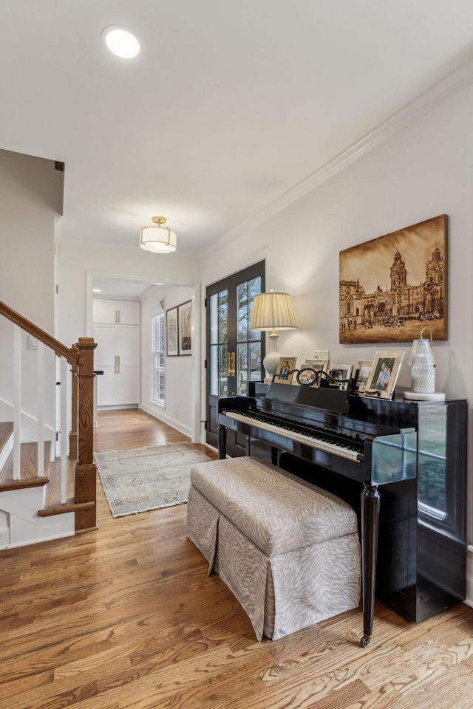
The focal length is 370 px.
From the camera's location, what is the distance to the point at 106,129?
6.91ft

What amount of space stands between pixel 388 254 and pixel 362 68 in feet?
2.89

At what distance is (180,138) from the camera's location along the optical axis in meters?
2.20

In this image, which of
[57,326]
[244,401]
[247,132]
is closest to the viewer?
[247,132]

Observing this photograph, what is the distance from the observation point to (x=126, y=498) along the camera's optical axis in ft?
9.63

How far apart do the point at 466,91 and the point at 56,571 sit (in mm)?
3137

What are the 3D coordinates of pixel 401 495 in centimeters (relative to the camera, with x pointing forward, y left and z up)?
(163, -74, -63)

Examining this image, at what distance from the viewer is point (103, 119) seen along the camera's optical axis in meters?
2.01

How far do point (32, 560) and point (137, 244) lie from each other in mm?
3300

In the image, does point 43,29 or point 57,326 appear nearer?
point 43,29

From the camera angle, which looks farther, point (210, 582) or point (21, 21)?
point (210, 582)

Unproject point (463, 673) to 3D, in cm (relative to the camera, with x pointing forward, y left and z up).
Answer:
(134, -83, -117)

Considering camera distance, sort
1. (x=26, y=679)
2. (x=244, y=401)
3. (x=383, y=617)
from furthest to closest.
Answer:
(x=244, y=401)
(x=383, y=617)
(x=26, y=679)

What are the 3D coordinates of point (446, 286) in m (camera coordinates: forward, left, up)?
(1.75, -1.01, 0.32)

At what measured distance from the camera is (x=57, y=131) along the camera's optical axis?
2.13m

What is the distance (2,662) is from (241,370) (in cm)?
275

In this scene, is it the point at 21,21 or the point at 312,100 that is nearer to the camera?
the point at 21,21

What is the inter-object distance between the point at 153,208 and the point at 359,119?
188 cm

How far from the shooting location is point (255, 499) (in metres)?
1.73

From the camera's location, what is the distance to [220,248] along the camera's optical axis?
13.7 ft

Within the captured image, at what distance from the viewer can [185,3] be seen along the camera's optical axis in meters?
1.34

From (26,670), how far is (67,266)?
3.71 m

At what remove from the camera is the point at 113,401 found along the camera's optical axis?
7816mm
